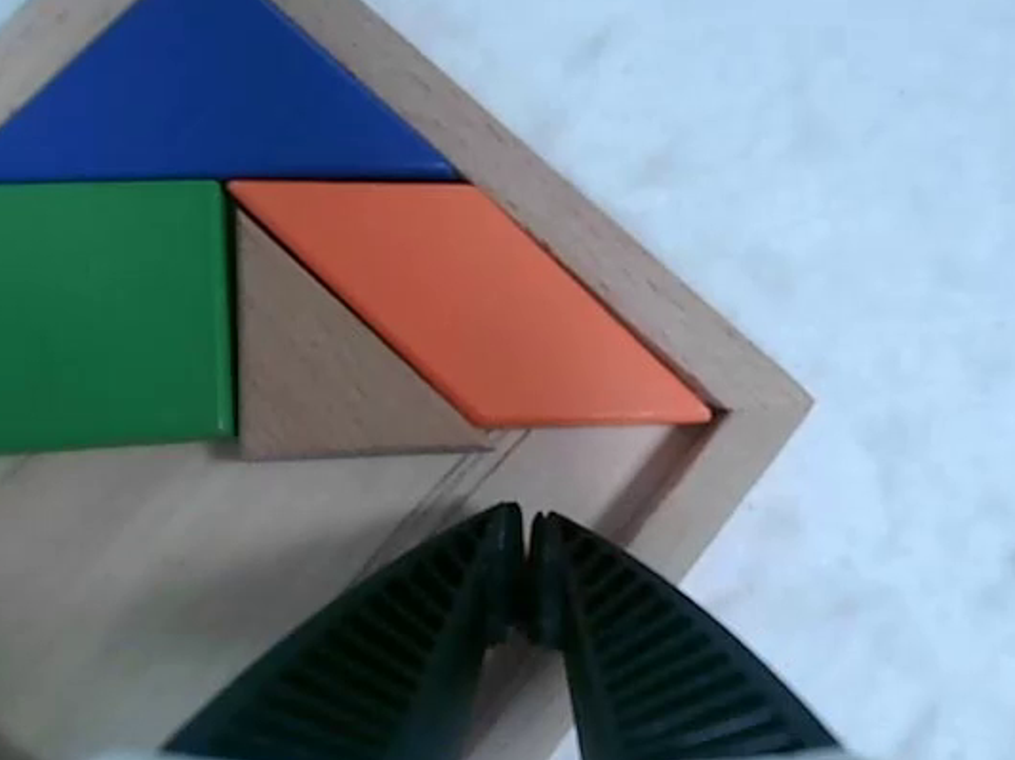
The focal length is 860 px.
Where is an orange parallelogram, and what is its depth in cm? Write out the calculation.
Position in the image: (477, 307)
Edge pixels: (410, 363), (530, 238)
Span in the image = √((530 − 410)² + (363 − 238)²) = 173 px
Real span ≈ 2.4 cm
Depth = focal length × real span / span in the image = 860 × 2.4 / 173 = 11.9 cm
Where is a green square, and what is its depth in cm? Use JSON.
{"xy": [80, 315], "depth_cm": 10.9}
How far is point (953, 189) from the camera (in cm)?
13.8
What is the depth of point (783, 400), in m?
0.12
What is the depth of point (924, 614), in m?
0.13
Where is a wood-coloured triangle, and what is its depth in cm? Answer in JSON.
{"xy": [322, 381], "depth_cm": 11.5}
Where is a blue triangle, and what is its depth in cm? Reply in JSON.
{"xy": [193, 86], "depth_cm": 11.4}
